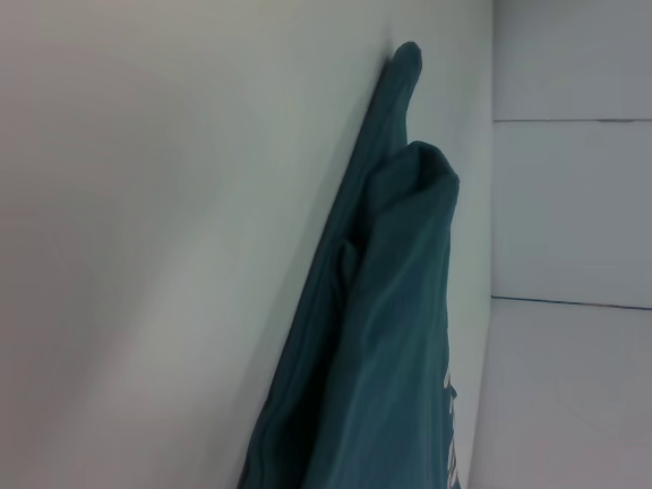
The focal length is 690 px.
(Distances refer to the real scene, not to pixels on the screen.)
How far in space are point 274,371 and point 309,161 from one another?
0.074 meters

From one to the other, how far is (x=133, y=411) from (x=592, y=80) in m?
0.945

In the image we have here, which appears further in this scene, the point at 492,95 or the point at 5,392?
the point at 492,95

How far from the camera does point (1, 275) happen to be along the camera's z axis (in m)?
0.106

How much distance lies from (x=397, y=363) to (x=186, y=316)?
0.115 metres

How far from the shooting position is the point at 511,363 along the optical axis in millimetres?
1170

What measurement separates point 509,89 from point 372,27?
2.375ft

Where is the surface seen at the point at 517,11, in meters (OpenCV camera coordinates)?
(0.253, -0.308, 0.920)

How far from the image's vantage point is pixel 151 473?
151 mm

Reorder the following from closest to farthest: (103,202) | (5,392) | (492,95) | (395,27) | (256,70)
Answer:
(5,392) < (103,202) < (256,70) < (395,27) < (492,95)

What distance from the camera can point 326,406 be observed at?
215mm

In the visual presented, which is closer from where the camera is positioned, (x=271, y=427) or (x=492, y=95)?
(x=271, y=427)

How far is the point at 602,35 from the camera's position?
91.4 cm

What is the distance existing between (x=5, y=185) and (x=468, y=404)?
0.907 m

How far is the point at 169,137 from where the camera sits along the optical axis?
0.150 metres

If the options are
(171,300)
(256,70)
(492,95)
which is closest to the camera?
(171,300)

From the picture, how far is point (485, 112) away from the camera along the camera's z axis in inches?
35.94

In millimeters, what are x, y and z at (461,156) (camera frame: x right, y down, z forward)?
(135, -88, 691)

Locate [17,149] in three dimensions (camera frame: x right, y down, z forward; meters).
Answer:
(-0.048, -0.015, 0.108)

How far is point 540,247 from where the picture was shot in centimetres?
117.2

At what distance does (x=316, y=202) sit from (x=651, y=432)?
958mm

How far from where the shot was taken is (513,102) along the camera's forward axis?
3.293ft

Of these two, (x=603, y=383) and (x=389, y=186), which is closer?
(x=389, y=186)
